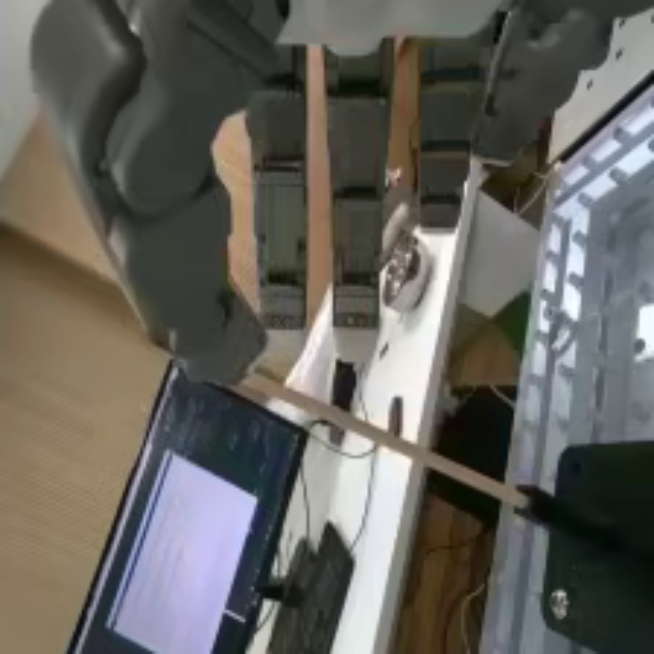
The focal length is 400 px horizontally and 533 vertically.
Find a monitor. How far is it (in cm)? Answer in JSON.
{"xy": [188, 553], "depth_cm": 81.2}
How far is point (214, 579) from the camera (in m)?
0.806
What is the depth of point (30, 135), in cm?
236.3
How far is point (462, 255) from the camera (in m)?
0.639
